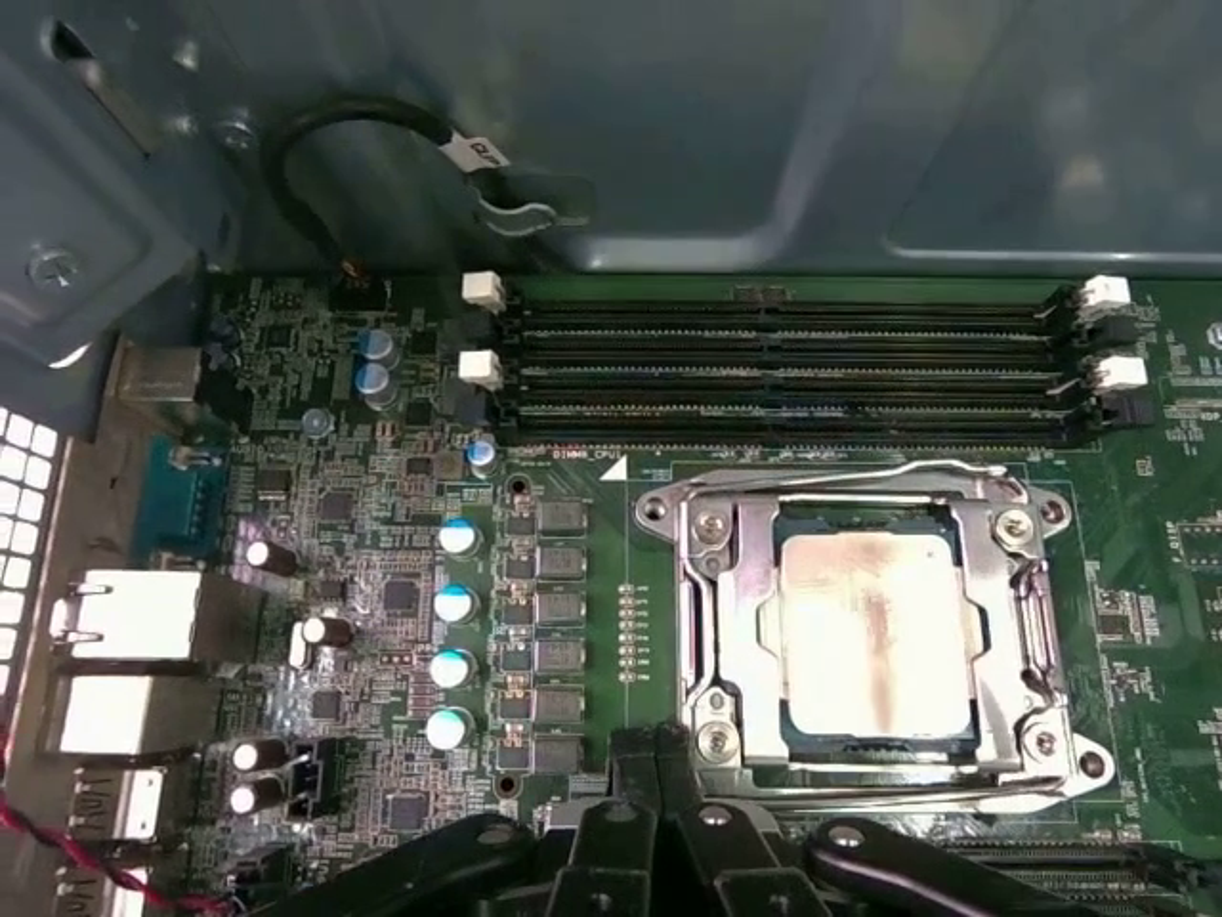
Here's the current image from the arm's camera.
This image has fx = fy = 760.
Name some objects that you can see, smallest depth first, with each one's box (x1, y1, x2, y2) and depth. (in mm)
black cable: [260, 97, 514, 277], 141 mm
silver CPU processor: [636, 460, 1115, 814], 163 mm
green motherboard: [193, 277, 1222, 885], 169 mm

